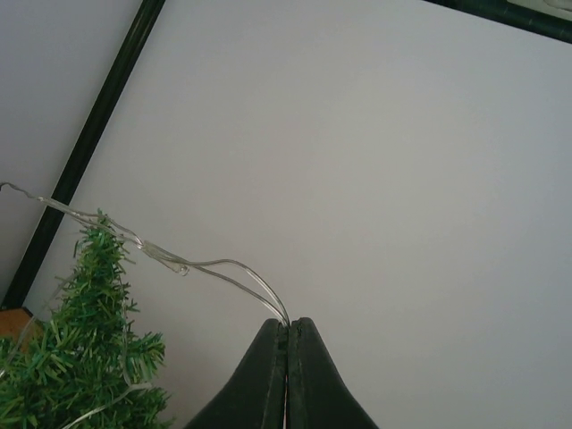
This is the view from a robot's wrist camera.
Depth to the point at (477,186), please. [cm]
Answer:
around 53.5 cm
how far away is the point at (371,254) from the camera in this shot
[cm]
Answer:
around 58.2 cm
Can you estimate how far the point at (486,201) is from the point at (371,254), in cm?
Answer:
around 19.3 cm
Which is farther from the spot the photo was taken from, the point at (486,201) or the point at (302,164)?
Answer:
the point at (302,164)
Out of the point at (404,63) and the point at (76,126), which is closer in?
Answer:
the point at (404,63)
depth of the point at (500,239)
[cm]
Answer:
around 52.1 cm
If you stretched a string from the point at (76,126) straight to the point at (404,63), how long would it be, in cm?
Answer:
around 70.1 cm
